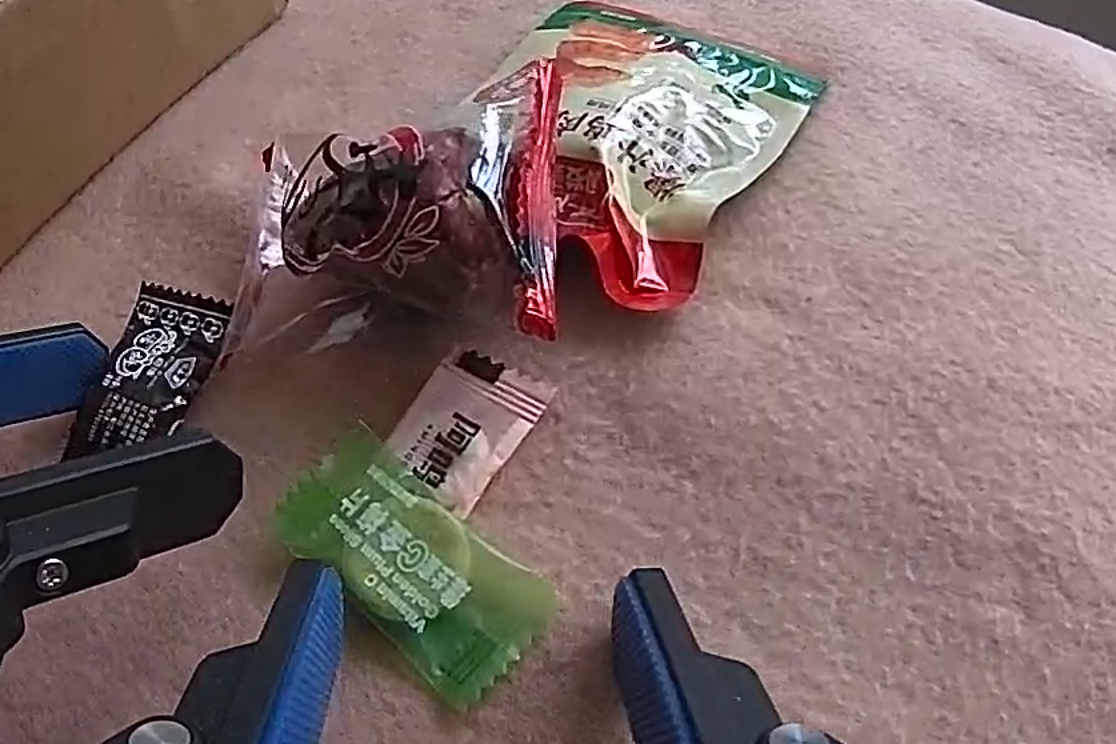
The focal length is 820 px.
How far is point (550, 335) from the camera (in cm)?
13.3
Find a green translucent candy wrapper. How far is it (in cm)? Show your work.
Location: (415, 583)
Edge pixels: (367, 618), (454, 515)
Span in pixels = sqrt((454 - 367)^2 + (618 - 515)^2) = 135 px
Actual span: about 2.2 cm
Distance from the camera = focal length * actual span / span in pixels = 820 * 2.2 / 135 = 13.4 cm
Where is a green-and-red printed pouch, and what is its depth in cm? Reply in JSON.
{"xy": [663, 136], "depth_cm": 16.8}
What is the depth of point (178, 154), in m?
0.210
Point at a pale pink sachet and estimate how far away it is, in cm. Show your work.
Location: (478, 427)
Edge pixels: (419, 391), (511, 458)
Span in pixels = sqrt((511 - 419)^2 + (458 - 391)^2) = 114 px
Actual span: about 2.2 cm
Distance from the camera = focal length * actual span / span in pixels = 820 * 2.2 / 114 = 15.8 cm
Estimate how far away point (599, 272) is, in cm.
15.1
